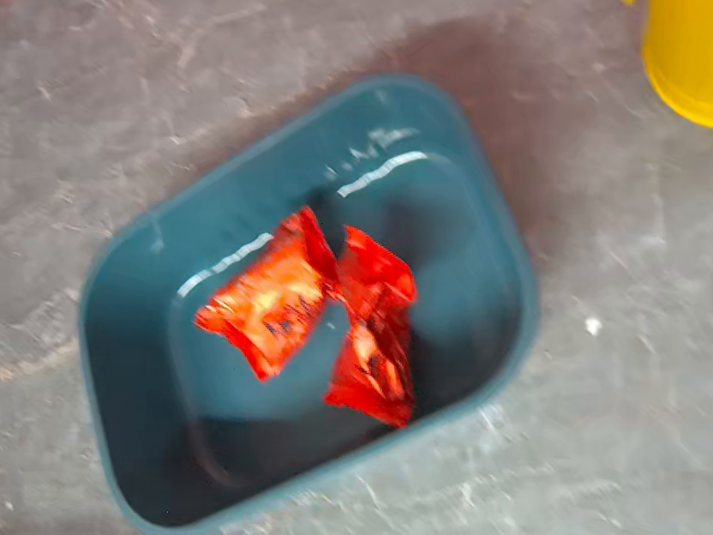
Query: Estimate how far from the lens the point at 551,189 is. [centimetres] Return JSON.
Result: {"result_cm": 31.1}
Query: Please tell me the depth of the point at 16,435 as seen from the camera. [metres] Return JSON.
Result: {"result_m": 0.439}
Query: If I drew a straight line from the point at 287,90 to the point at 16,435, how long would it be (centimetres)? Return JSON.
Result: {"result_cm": 30.4}
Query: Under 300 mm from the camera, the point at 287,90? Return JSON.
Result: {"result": false}
